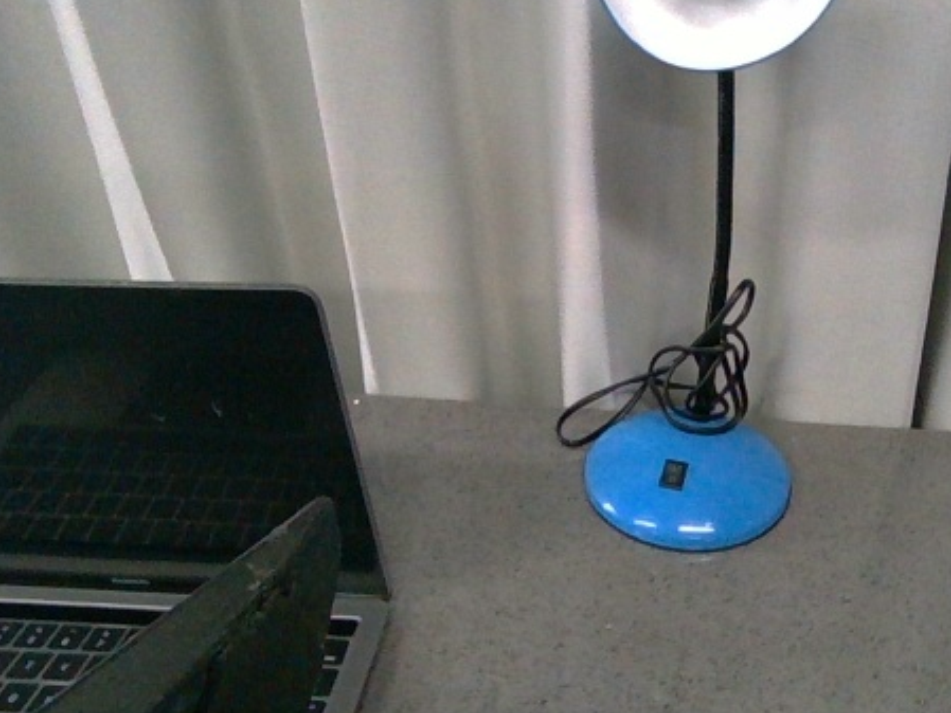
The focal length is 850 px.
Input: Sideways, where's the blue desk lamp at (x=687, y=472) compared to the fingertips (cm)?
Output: 4.6cm right, approximately.
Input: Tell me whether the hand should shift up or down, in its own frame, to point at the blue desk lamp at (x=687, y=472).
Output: It's down in the gripper's frame.
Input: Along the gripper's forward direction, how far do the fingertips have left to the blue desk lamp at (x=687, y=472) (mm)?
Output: Roughly 349mm.
